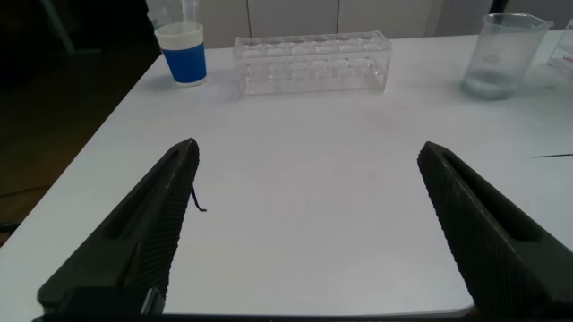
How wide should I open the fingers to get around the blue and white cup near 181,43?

~0.065 m.

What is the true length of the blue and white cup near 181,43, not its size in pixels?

~0.101 m.

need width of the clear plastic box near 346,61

~0.095 m.

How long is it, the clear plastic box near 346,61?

~0.238 m.

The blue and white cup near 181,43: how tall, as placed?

~0.095 m.

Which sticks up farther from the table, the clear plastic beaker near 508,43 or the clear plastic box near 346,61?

The clear plastic beaker.

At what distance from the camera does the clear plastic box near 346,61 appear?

~0.453 m.

